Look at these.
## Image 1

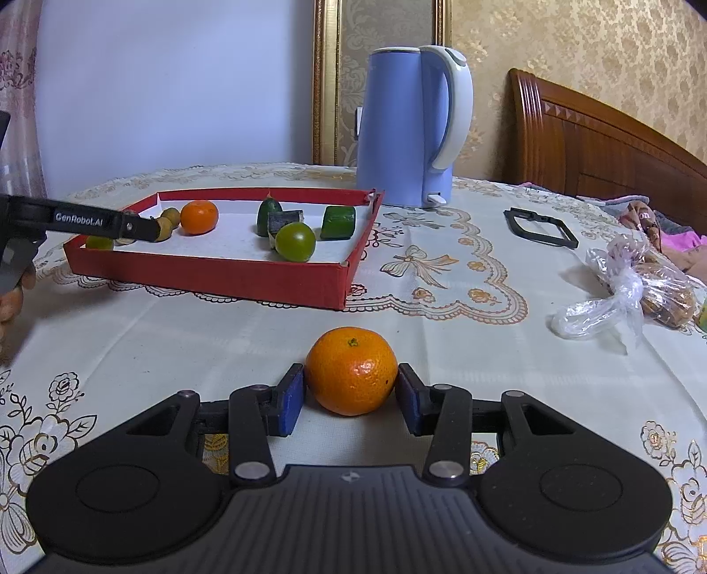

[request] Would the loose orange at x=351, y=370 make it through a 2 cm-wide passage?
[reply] Nope
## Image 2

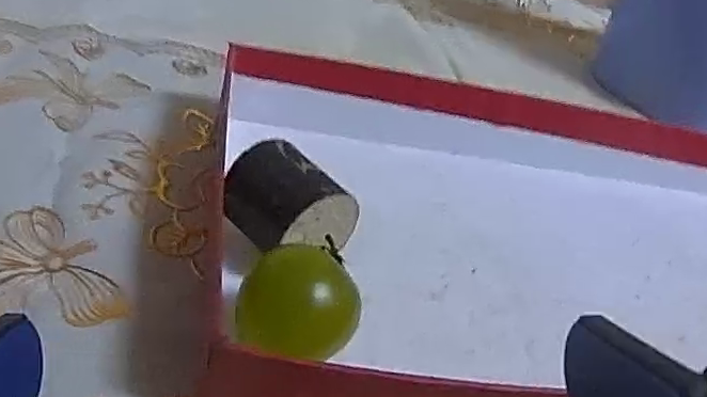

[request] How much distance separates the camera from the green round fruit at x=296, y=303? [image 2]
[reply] 20.8 cm
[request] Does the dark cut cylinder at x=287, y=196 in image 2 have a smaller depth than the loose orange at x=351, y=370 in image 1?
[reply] Nope
